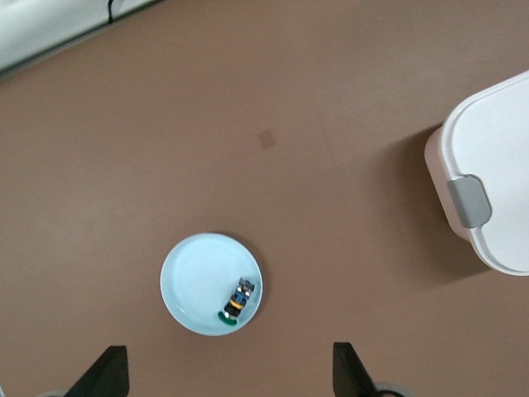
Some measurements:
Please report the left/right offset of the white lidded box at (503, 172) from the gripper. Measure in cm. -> 31.3 centimeters right
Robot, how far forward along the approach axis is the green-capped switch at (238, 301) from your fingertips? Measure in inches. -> 16.5 inches
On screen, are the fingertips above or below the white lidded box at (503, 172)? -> below
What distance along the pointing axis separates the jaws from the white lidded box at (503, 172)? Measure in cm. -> 26.5 centimeters
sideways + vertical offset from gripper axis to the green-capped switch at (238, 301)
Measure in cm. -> 1.7 centimeters left, then 11.4 centimeters down
